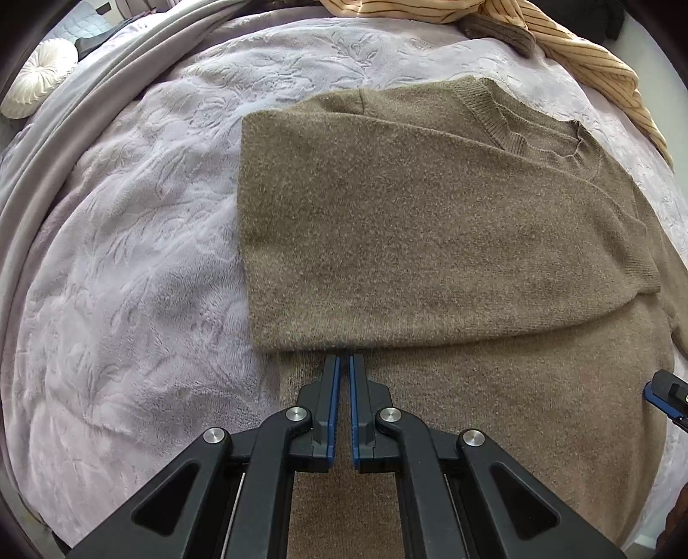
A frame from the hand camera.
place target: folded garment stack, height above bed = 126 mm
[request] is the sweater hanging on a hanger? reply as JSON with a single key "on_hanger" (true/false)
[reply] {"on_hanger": false}
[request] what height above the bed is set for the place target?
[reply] 126 mm
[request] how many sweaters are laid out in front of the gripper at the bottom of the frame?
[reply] There is one sweater laid out in front of the gripper.
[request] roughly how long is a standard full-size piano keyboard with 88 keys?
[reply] A full 88-key piano keyboard is about 1.2 metres long.
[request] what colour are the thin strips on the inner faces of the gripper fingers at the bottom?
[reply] The strips are blue.
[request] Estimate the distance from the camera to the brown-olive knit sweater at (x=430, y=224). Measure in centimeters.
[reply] 13.7 centimeters
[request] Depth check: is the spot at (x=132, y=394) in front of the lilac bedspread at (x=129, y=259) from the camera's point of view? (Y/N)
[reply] Y
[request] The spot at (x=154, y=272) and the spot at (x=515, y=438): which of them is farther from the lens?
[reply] The spot at (x=154, y=272)
